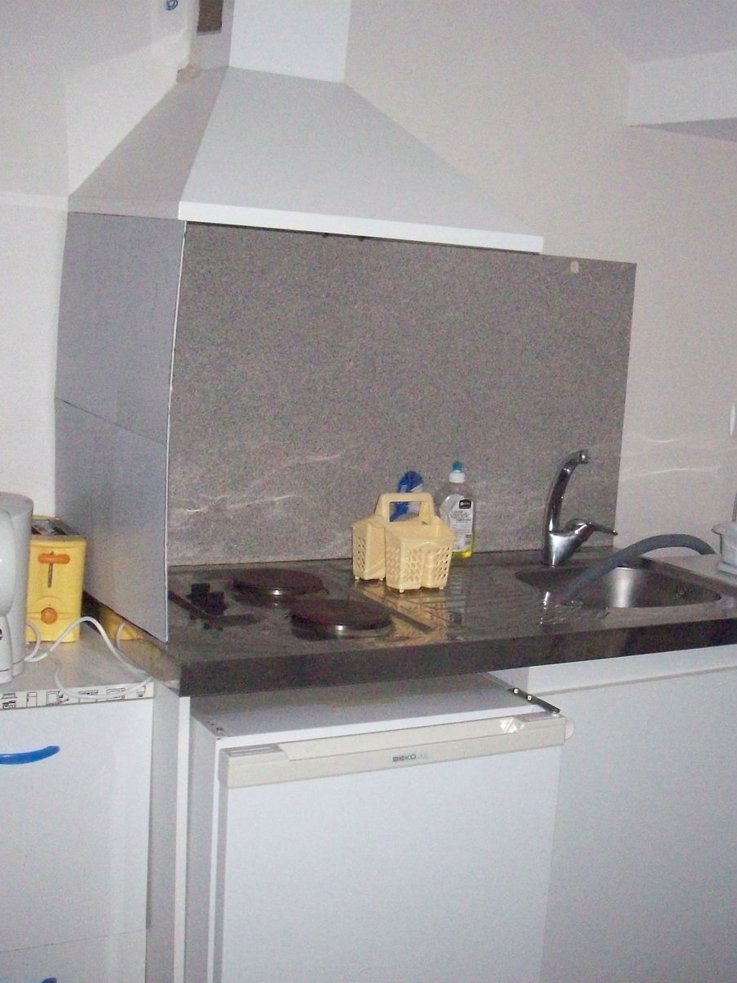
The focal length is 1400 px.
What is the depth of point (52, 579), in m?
2.210
